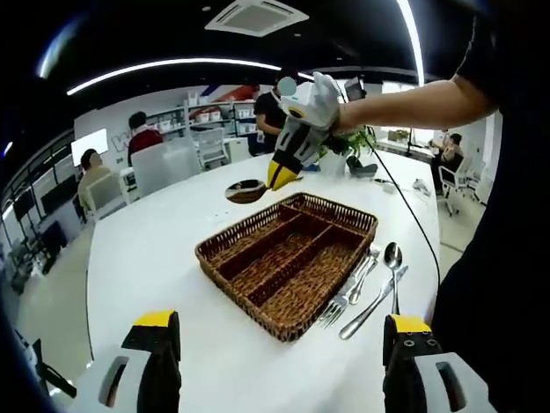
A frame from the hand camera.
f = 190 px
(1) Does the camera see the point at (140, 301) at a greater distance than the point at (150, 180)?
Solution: No
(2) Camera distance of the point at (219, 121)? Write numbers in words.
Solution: Four thousand six hundred fifty-six millimetres
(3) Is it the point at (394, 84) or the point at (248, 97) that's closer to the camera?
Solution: The point at (394, 84)
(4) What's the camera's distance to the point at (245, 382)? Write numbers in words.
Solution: One hundred fifty-four millimetres
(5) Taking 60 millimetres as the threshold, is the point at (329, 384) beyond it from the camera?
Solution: Yes
